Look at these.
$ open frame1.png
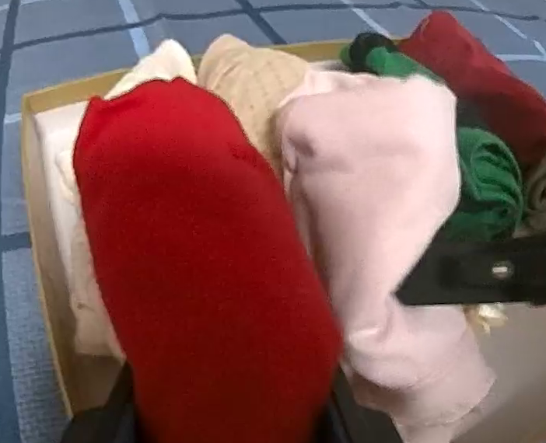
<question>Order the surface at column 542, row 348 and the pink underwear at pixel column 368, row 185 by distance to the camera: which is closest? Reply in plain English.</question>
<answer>The pink underwear at pixel column 368, row 185 is closer.</answer>
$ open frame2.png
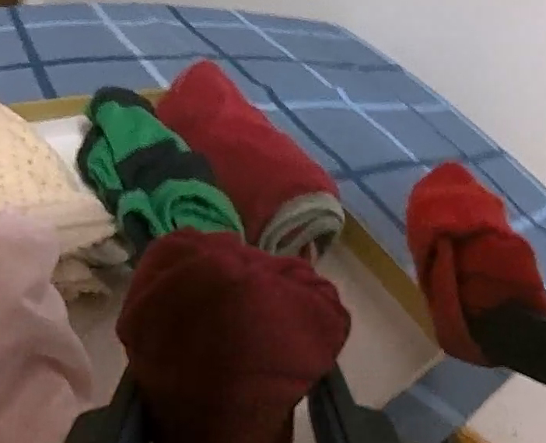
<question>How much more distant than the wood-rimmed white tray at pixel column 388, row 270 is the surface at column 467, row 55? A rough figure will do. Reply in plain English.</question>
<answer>Approximately 0.39m.</answer>
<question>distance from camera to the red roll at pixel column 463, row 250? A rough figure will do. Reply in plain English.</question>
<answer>It's roughly 0.18m from the lens.</answer>
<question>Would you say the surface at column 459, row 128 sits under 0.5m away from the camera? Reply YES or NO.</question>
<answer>NO</answer>
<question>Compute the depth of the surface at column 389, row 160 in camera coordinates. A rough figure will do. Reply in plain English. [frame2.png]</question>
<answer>Somewhere near 0.48m.</answer>
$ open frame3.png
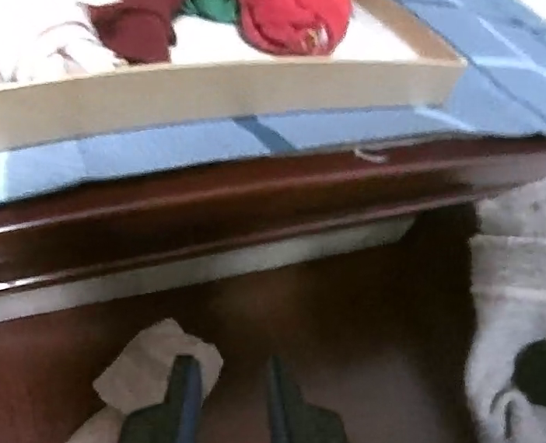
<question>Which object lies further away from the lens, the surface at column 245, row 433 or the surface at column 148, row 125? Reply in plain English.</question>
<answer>The surface at column 245, row 433, I'd say.</answer>
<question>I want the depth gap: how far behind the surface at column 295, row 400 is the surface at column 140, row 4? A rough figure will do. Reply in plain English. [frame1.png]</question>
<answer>The gap is 0.31m.</answer>
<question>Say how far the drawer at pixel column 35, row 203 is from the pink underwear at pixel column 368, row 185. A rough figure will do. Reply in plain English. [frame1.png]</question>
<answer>Around 0.15m.</answer>
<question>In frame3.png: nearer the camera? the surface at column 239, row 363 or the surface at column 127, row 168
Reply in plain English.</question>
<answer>The surface at column 127, row 168 sits closer.</answer>
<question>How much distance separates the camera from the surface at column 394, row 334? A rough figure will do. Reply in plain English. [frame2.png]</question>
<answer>It's 0.27m away.</answer>
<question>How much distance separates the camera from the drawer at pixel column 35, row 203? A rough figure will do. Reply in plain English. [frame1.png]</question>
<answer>The camera is 0.20m from the drawer at pixel column 35, row 203.</answer>
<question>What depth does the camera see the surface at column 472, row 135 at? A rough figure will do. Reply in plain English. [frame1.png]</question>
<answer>It's roughly 0.21m from the lens.</answer>
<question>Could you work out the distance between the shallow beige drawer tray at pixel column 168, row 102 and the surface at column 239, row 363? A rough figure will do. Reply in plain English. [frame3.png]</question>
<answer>0.18m</answer>
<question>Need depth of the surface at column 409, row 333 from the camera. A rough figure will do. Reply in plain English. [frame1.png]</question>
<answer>I'd say 0.14m.</answer>
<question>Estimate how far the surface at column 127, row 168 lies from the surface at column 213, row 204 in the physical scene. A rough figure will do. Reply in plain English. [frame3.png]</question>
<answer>roughly 0.03m</answer>
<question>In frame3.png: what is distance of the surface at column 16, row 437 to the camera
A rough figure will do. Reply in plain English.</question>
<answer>Depth: 0.22m.</answer>
